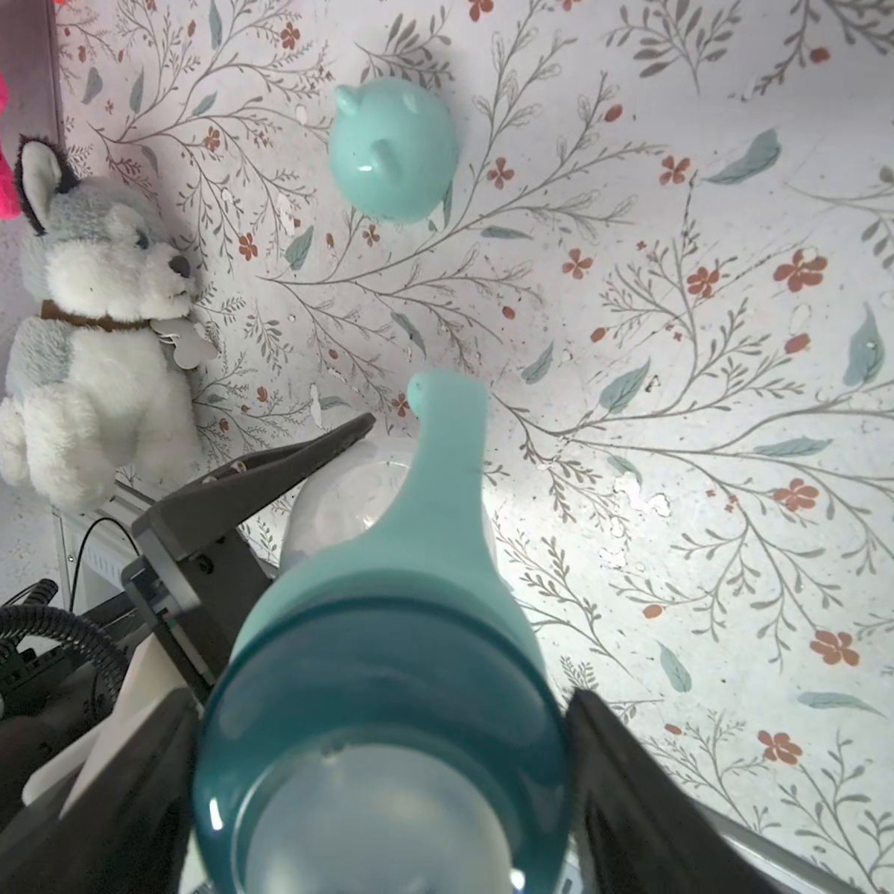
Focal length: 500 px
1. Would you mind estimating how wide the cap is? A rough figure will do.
0.07 m.
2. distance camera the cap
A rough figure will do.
0.25 m.
